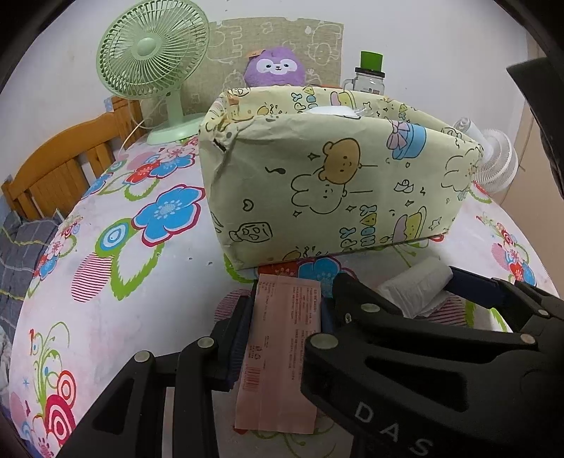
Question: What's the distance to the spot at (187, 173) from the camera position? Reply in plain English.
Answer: I'd say 25.0 cm.

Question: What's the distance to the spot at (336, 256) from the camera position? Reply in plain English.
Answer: I'd say 15.3 cm.

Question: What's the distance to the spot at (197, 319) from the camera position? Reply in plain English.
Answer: I'd say 12.1 cm.

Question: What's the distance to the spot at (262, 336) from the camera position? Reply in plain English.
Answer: I'd say 10.4 cm.

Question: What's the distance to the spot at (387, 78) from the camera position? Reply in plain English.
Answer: I'd say 44.4 cm.

